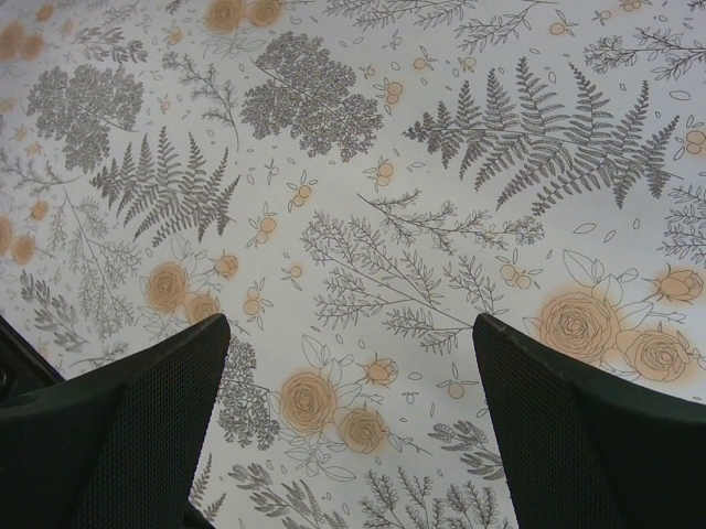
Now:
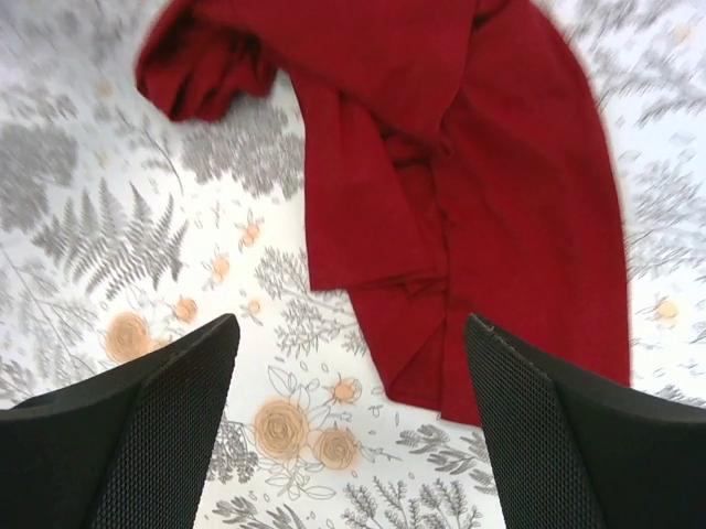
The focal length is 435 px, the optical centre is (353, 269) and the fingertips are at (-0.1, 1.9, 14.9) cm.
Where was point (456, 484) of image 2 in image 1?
[488, 490]
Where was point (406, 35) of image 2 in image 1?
out of view
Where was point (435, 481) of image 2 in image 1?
[465, 483]
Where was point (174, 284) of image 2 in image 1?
[219, 239]
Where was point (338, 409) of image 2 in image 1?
[369, 389]
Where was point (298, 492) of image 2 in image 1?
[316, 469]
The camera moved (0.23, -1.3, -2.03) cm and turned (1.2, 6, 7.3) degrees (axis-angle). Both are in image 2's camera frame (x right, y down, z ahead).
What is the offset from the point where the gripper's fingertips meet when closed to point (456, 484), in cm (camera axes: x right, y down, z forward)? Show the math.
Same point in image 1: (488, 490)
Lens distortion: small, but there's too little parallax to triangulate reliably
Depth ≈ 26.9 cm
Right of the camera ≈ 6.4 cm
Down from the camera ≈ 13.5 cm
Offset = (right, down, depth) - fingertips = (6.4, 13.5, 26.9) - (-0.1, 1.9, 14.9) = (6.5, 11.6, 12.0) cm
Would closing now pinch that exact spot? no
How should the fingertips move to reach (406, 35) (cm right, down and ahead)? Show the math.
Same point in image 1: out of view, so can't triangulate
Depth ≈ 26.5 cm
Right of the camera ≈ 3.3 cm
Down from the camera ≈ -14.4 cm
Offset = (right, down, depth) - fingertips = (3.3, -14.4, 26.5) - (-0.1, 1.9, 14.9) = (3.4, -16.3, 11.6) cm
Would closing now pinch that exact spot? no
